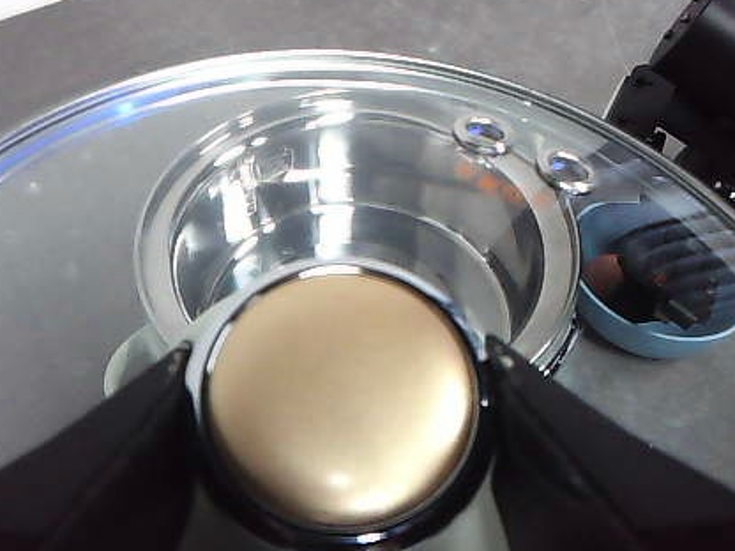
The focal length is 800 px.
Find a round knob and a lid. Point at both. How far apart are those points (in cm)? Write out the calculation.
Round knob: pixel (340, 391), depth ≈ 10.5 cm
Lid: pixel (458, 188), depth ≈ 21.5 cm
Difference in the image plane ≈ 4.3 cm
Depth difference = 21.5 − 10.5 = 11.0 cm
Total distance = √(difference in the image plane² + depth difference²) = √(4.3² + 11.0²) = 11.8 cm
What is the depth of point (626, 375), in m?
0.52
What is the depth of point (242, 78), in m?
0.21
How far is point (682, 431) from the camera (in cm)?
49.6
